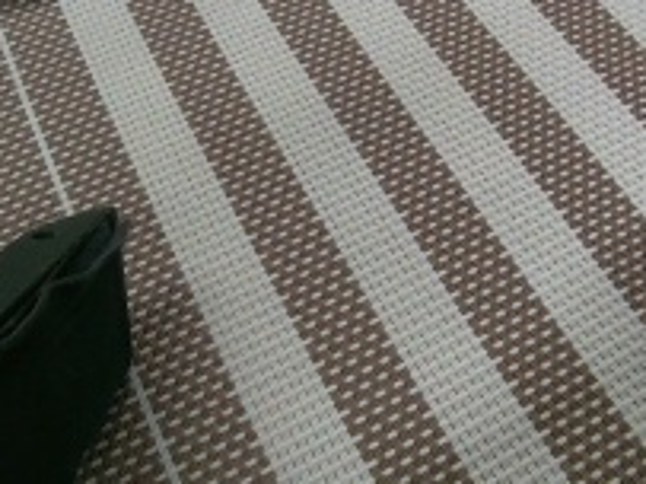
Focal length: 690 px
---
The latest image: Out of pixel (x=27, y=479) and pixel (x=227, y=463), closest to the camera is pixel (x=27, y=479).
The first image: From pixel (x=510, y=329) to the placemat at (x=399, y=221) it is 0.024 m.
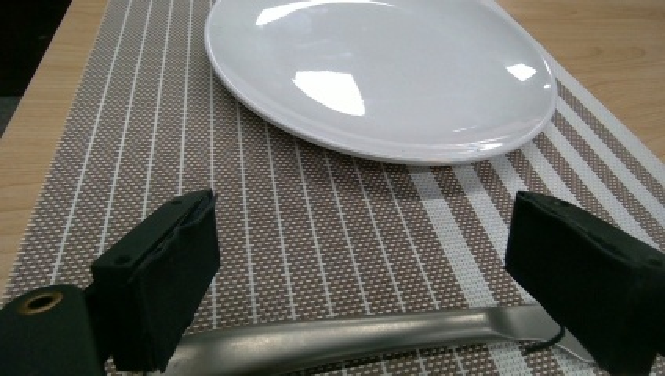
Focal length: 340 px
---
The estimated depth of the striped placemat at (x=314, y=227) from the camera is 0.136 m.
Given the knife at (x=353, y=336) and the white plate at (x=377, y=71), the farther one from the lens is the white plate.
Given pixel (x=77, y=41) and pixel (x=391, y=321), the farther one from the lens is pixel (x=77, y=41).
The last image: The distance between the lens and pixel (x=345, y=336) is 0.108 m.
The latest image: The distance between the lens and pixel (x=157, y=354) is 0.064 m.
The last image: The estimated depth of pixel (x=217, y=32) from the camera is 0.182 m.
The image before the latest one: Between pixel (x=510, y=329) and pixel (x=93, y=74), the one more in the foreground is pixel (x=510, y=329).
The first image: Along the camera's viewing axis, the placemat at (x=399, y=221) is 0.109 m out.
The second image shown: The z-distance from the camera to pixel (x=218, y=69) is 0.159 m.
